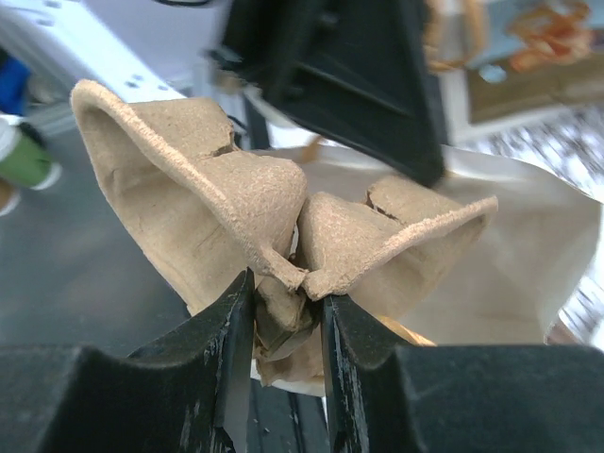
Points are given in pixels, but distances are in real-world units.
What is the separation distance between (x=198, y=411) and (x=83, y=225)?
0.650 meters

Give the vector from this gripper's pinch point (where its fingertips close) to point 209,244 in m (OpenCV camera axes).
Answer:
(-0.039, -0.012, 0.027)

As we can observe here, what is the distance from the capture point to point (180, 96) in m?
0.427

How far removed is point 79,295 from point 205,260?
0.484 m

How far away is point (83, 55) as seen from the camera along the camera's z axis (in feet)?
1.174

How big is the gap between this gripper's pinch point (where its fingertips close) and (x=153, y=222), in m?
0.072

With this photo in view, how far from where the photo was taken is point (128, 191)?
0.539ft

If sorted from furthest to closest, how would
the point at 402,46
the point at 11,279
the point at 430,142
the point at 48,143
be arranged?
1. the point at 48,143
2. the point at 11,279
3. the point at 430,142
4. the point at 402,46

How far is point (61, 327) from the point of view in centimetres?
53.6

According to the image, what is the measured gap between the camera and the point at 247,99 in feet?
2.094

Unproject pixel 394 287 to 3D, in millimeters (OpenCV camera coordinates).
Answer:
(37, 24, 152)

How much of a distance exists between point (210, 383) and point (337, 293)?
5.4 centimetres

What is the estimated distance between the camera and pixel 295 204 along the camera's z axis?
0.422ft

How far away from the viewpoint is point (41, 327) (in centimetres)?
54.6

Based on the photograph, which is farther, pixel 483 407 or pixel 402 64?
pixel 402 64

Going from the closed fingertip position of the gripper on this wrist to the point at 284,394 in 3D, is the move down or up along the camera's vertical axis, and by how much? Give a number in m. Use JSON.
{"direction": "down", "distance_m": 0.172}

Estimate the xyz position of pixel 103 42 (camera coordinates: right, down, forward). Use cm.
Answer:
(-20.3, -18.7, 37.0)

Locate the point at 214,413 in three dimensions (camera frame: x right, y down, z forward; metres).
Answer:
(-0.017, 0.035, 0.070)

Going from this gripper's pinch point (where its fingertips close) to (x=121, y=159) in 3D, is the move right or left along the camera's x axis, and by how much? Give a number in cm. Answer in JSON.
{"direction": "left", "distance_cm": 7.0}

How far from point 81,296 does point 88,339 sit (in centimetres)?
7.0

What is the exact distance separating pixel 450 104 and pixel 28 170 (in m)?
0.685

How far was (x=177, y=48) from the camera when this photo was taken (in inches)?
26.46

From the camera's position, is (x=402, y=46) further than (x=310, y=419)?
No

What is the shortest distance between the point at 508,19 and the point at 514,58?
0.069 metres

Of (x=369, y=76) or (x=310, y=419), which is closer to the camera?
(x=369, y=76)

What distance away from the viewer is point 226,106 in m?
0.645

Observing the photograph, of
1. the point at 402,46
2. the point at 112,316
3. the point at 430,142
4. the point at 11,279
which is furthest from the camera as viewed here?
the point at 11,279
